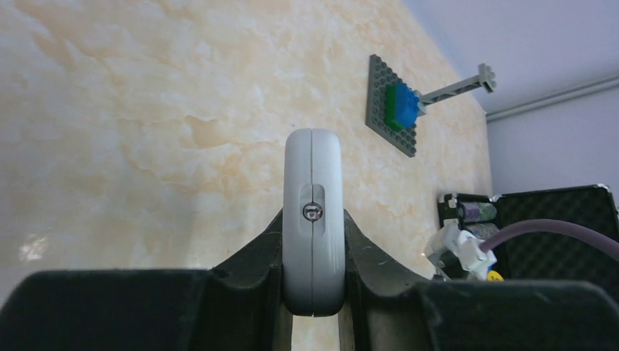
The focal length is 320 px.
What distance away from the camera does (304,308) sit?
0.080m

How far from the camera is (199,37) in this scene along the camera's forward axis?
0.955ft

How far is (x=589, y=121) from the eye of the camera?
780 millimetres

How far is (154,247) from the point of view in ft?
0.764

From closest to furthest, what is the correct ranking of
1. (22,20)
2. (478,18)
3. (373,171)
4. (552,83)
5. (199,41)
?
1. (22,20)
2. (199,41)
3. (373,171)
4. (478,18)
5. (552,83)

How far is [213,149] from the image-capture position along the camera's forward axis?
28.0 cm

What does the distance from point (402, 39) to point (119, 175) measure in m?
0.557

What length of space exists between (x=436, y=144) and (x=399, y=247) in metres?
0.260

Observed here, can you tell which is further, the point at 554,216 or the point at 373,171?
the point at 554,216

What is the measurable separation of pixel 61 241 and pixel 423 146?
0.535 m

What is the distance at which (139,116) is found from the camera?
0.794ft

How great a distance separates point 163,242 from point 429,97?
1.437 ft

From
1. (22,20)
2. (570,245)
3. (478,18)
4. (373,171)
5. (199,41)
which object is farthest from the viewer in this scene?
(478,18)

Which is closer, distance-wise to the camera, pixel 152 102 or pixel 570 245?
pixel 152 102

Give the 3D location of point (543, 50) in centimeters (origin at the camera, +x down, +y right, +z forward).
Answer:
(-29.4, 55.0, 72.6)

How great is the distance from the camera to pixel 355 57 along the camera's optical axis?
47.3 cm

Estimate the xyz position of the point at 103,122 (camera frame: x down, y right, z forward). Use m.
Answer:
(-0.038, -0.146, 0.224)

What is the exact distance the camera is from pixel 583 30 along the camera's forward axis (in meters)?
0.668

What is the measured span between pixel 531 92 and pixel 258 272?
1031 millimetres

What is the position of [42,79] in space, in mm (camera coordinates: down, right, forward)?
(-62, -172, 204)

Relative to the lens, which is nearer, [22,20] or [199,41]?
[22,20]

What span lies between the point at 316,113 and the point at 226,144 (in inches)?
5.35

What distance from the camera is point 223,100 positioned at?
0.297 meters
